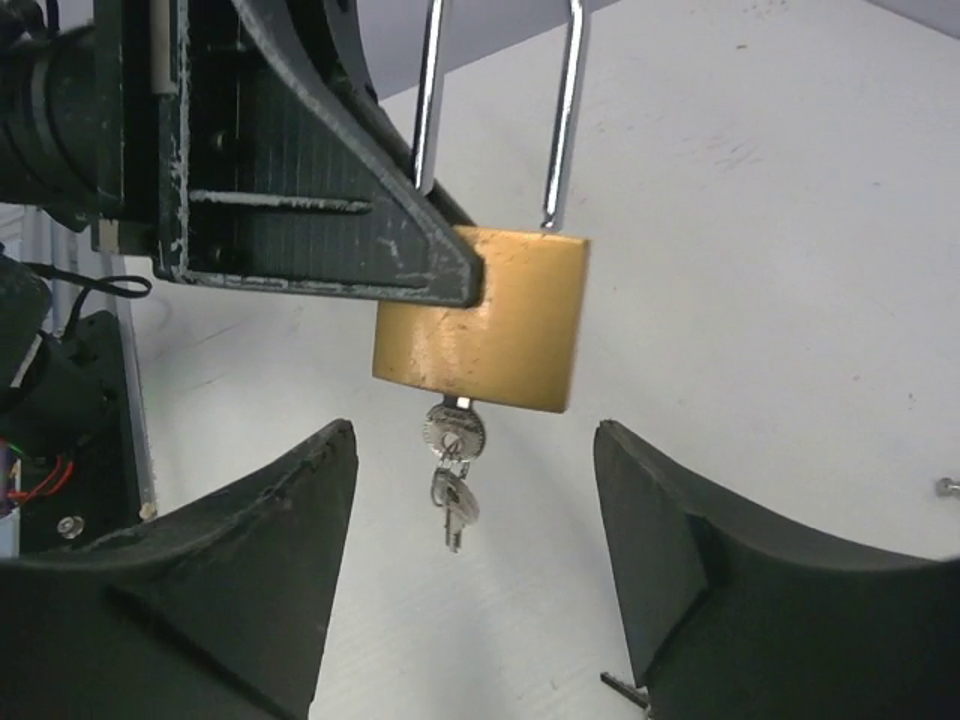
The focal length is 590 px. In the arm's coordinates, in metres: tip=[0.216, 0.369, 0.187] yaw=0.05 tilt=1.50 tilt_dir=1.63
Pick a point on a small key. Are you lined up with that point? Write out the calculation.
Small key: at (455, 434)
Going straight down, the gripper lands at: (539, 600)
Error right in the picture ≈ -0.009 m
Error up in the picture ≈ 0.008 m
Picture right, in the arm's axes = (cos(yaw), sin(yaw)) = (cos(0.05), sin(0.05)) = (0.999, 0.050)
Picture up, in the arm's axes = (-sin(yaw), cos(yaw)) = (-0.050, 0.999)
Move = error right × picture right + error up × picture up = -0.009 × (0.999, 0.050) + 0.008 × (-0.050, 0.999) = (-0.009, 0.008) m
Goal = tip + move = (0.216, 0.369) + (-0.009, 0.008) = (0.207, 0.377) m
Length of the move = √((-0.009)² + 0.008²) = 0.012 m
Lined up (within 0.02 m)? 0.012 < 0.02, so yes
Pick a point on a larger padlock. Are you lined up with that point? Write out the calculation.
Larger padlock: at (504, 351)
Going straight down, the gripper lands at: (539, 600)
Error right in the picture ≈ 0.009 m, after correcting for the viewing angle (in raw pixels, the point is left of the landing spot)
Error up in the picture ≈ 0.018 m
Picture right, in the arm's axes = (cos(yaw), sin(yaw)) = (cos(0.05), sin(0.05)) = (0.999, 0.050)
Picture up, in the arm's axes = (-sin(yaw), cos(yaw)) = (-0.050, 0.999)
Move = error right × picture right + error up × picture up = 0.009 × (0.999, 0.050) + 0.018 × (-0.050, 0.999) = (0.008, 0.018) m
Goal = tip + move = (0.216, 0.369) + (0.008, 0.018) = (0.224, 0.387) m
Length of the move = √(0.008² + 0.018²) = 0.01970 m
Lined up (within 0.02 m)? 0.01970 < 0.02, so yes
